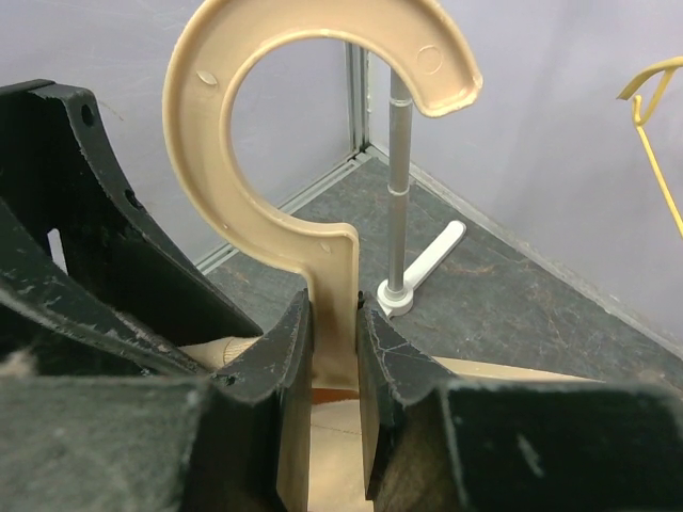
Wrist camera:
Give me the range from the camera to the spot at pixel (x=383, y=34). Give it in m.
Approx. 0.093 m.

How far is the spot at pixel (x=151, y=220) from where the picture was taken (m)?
Approx. 0.160 m.

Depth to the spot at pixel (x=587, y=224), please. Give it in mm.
Approx. 596 mm.

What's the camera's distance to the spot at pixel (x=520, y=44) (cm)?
Approx. 52.5 cm.

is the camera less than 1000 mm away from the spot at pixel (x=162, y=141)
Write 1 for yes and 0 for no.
1

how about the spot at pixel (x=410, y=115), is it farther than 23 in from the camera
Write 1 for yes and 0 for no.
0

